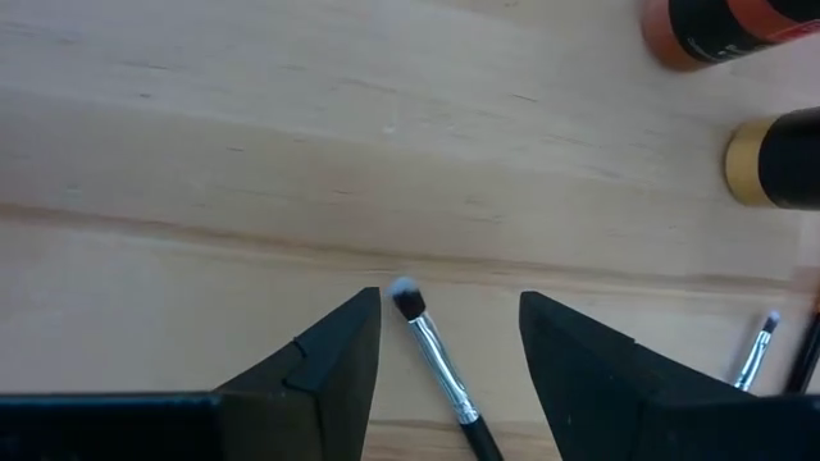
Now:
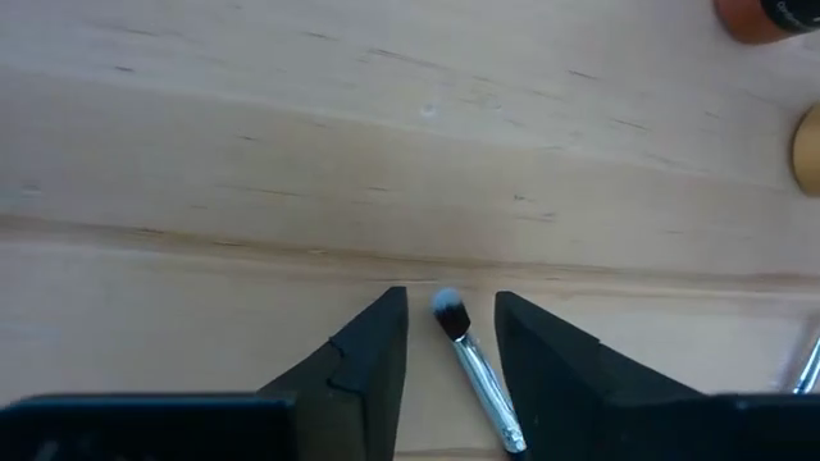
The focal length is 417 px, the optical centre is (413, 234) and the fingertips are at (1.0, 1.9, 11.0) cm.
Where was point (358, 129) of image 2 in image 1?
[330, 144]
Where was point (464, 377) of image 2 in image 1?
[420, 354]
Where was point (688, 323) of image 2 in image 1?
[629, 315]
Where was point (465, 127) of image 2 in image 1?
[422, 142]
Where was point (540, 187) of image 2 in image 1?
[490, 193]
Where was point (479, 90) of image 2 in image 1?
[434, 111]
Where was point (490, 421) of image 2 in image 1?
[444, 396]
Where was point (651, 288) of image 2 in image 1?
[591, 283]
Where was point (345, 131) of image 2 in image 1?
[319, 145]
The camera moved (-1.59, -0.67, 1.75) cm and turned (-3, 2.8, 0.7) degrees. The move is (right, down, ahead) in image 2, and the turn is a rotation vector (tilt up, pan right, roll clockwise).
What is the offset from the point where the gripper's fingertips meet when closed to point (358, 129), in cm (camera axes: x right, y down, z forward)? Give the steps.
Match in image 1: (330, 144)
Lens distortion: small
With the camera's turn undone = (330, 144) rotated by (3, -2.8, -0.7) degrees = (306, 121)
Shift in x = 306 - 358 = -52 px
Pixels from centre = 306 - 413 = -107 px
Depth = (focal length * move right - pixels from centre * move ahead) / shift = (417 * (-1.59) - (-107) * 1.75) / (-52) = (-663.03 - (-187.25)) / (-52) = -475.78 / (-52) = 9.1 cm
Right of the camera = (x - centre x) * depth / focal length = (358 - 413) * 9.1 / 417 = -1.2 cm
Down from the camera = (y - centre y) * depth / focal length = (129 - 234) * 9.1 / 417 = -2.3 cm
From the fingertips = (right, down, depth) - fingertips = (-1.2, -2.3, 9.1) - (1.0, 1.9, 11.0) = (-2.2, -4.2, -1.9) cm
If I closed now, would that point be between the fingertips? no
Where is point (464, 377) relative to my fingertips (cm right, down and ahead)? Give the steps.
Match in image 1: (420, 354)
Lens distortion: small
With the camera's turn undone = (420, 354) rotated by (3, -2.8, -0.7) degrees = (401, 331)
Shift in x = 401 - 464 = -63 px
Pixels from centre = 401 - 413 = -12 px
Depth = (focal length * move right - pixels from centre * move ahead) / shift = (417 * (-1.59) - (-12) * 1.75) / (-63) = (-663.03 - (-21)) / (-63) = -642.03 / (-63) = 10.2 cm
Right of the camera = (x - centre x) * depth / focal length = (464 - 413) * 10.2 / 417 = 1.2 cm
Down from the camera = (y - centre y) * depth / focal length = (377 - 234) * 10.2 / 417 = 3.5 cm
From the fingertips = (right, down, depth) - fingertips = (1.2, 3.5, 10.2) - (1.0, 1.9, 11.0) = (0.2, 1.6, -0.8) cm
If I closed now, would that point be between the fingertips? maybe
